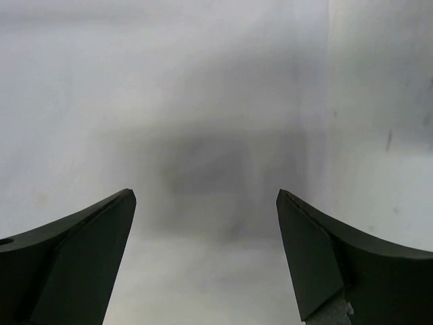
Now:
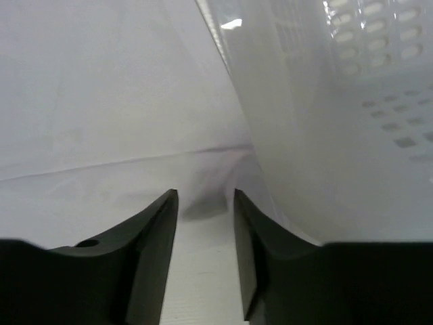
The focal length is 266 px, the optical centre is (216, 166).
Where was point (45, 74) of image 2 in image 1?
out of view
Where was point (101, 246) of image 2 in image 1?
on the gripper
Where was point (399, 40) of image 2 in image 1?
out of view
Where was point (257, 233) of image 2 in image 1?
on the gripper
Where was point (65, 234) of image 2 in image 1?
[65, 184]
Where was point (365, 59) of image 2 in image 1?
out of view
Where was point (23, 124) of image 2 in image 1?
[41, 25]
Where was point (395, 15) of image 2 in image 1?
out of view
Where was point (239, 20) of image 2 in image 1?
out of view
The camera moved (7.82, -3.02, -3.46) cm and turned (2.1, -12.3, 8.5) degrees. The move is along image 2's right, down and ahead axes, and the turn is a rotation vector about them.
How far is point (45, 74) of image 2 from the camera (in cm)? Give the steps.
Match in image 1: out of view, so can't triangulate
Estimated depth ≈ 19.5 cm
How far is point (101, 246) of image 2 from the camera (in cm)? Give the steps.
Match in image 1: it moves with the camera, so can't triangulate
Estimated depth ≈ 7.0 cm
